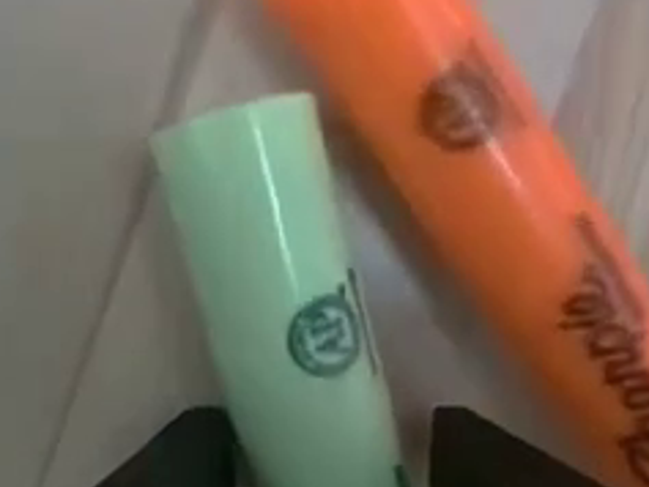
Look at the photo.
Input: need distance the point at column 598, row 296 to the point at column 584, row 269
Use cm.
Output: 0.3
Input: From where this photo was taken, how far away is the point at column 647, row 6 (cm)?
Output: 10.5
Input: How far away from the viewer does the point at column 636, row 480 sit (cm)?
Output: 9.5
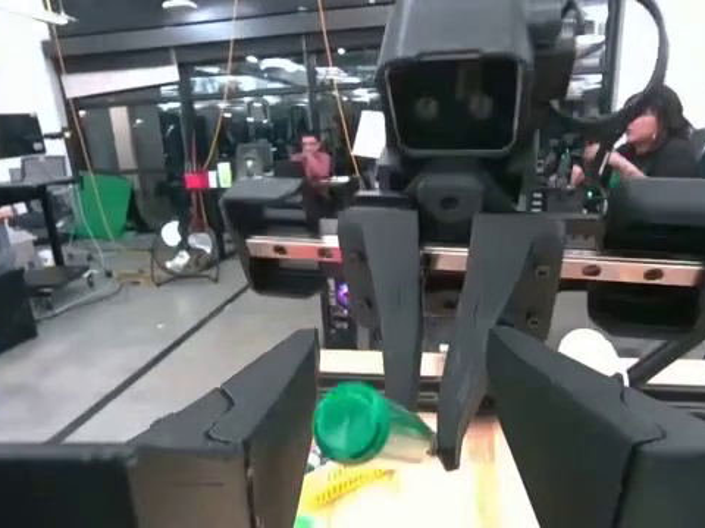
Input: need distance the point at column 241, row 426 to the point at column 270, row 204
Use cm.
Output: 13.3
Input: From where this photo was taken, how far away is the point at column 174, row 251 (cm)?
Output: 435.9
Input: How far away from the viewer does the point at column 241, row 426 sit (cm)?
Output: 6.3
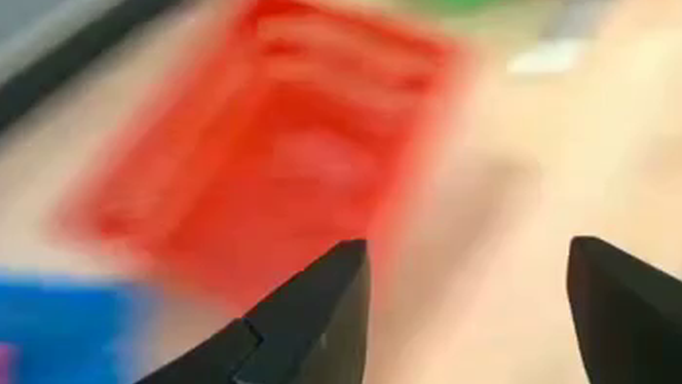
Input: need distance the point at column 490, row 248 to the point at column 252, row 12
Use cm.
Output: 16.1
Input: From where this photo was taken, how far away is the point at column 651, row 316 (cm)?
Output: 7.4
Input: How far away from the viewer does the point at column 490, row 248 sit (cm)?
Output: 29.7
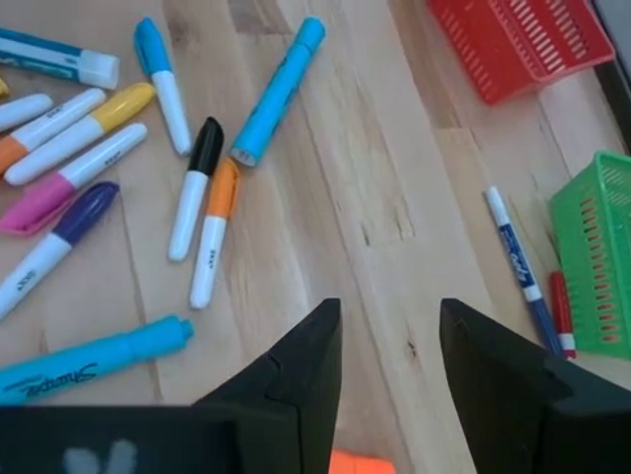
Input: need distance the point at column 175, row 346 to the point at column 176, row 353
Use cm.
Output: 1.3
Input: From where this photo was taken, how far away is the point at column 176, row 353 (cm)?
Output: 22.8
Input: How far away from the viewer does the point at column 350, row 87 sit (cm)?
Output: 31.2
